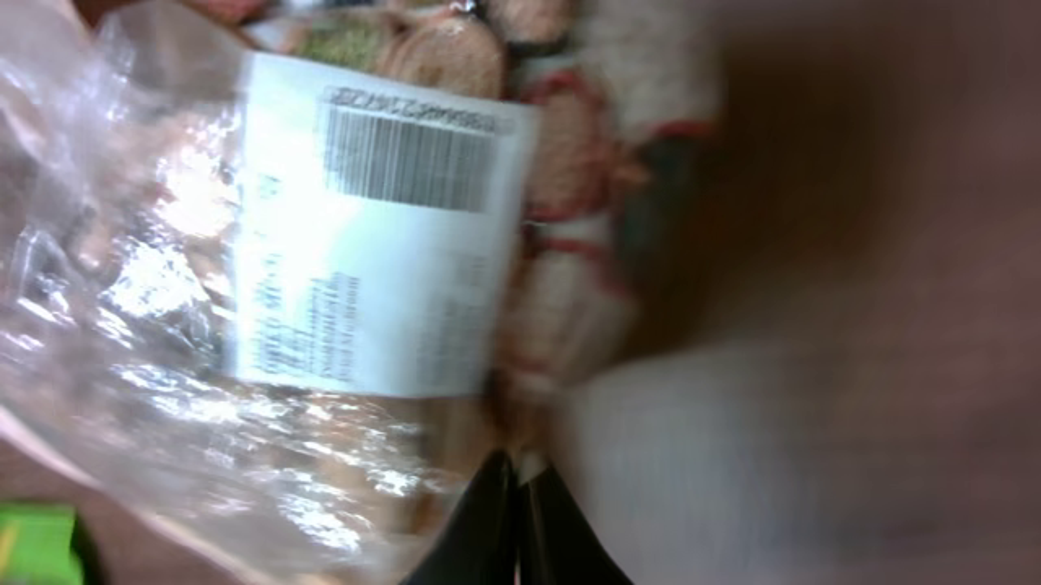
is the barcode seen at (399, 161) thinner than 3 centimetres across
yes
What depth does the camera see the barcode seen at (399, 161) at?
roughly 8.3 centimetres
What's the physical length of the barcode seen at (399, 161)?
roughly 2.6 centimetres
